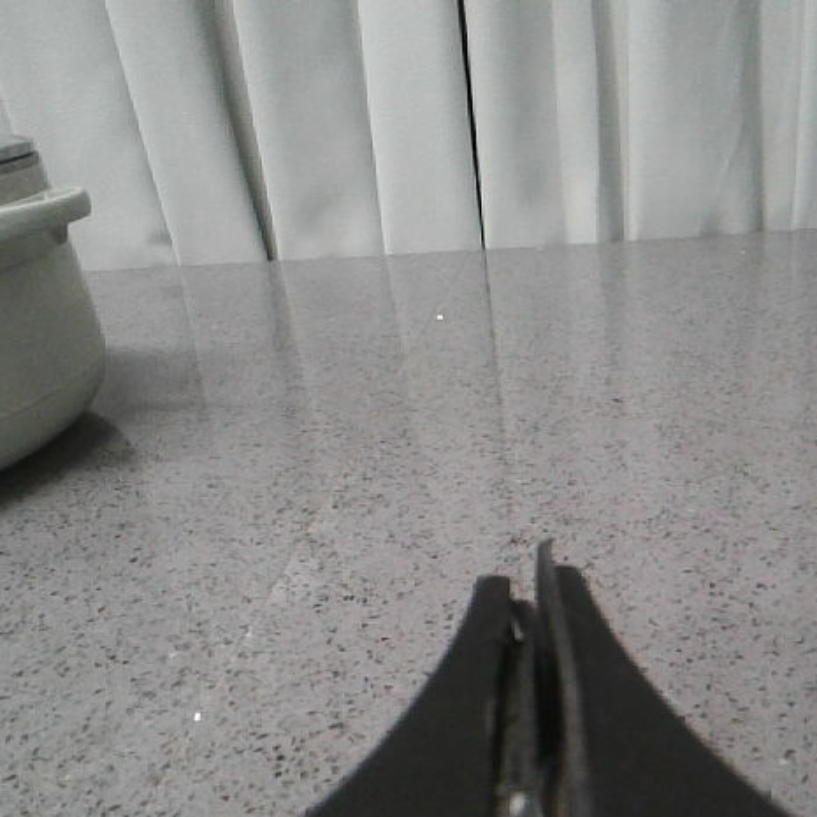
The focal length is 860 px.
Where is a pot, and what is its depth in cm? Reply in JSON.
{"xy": [11, 336], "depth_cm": 37.6}
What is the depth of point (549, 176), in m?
0.74
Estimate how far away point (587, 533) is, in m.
0.32
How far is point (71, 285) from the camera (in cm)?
40.7
